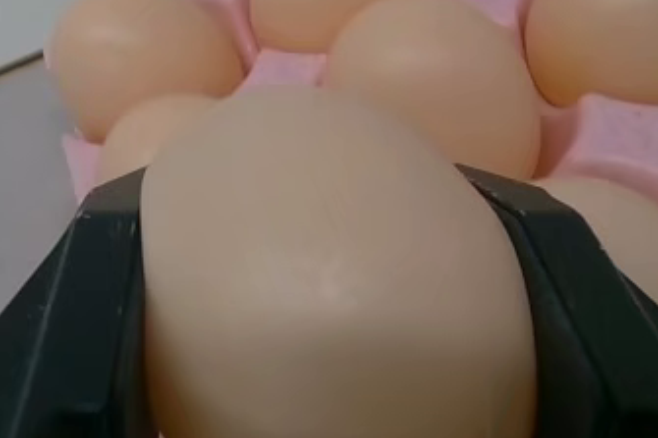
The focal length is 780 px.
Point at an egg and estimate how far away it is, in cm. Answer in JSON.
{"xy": [338, 325], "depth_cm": 6.5}
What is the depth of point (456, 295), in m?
0.067
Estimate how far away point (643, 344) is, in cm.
6.4
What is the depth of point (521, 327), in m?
0.069
